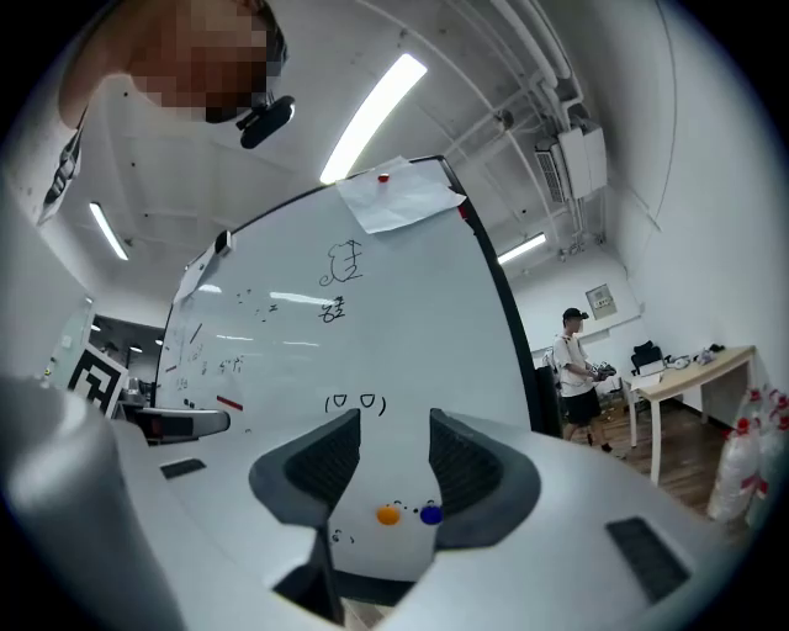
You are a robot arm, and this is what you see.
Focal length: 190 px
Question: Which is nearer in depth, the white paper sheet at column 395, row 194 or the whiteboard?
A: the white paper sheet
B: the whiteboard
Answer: B: the whiteboard

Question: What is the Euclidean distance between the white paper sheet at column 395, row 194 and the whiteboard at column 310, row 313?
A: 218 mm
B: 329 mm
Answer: B: 329 mm

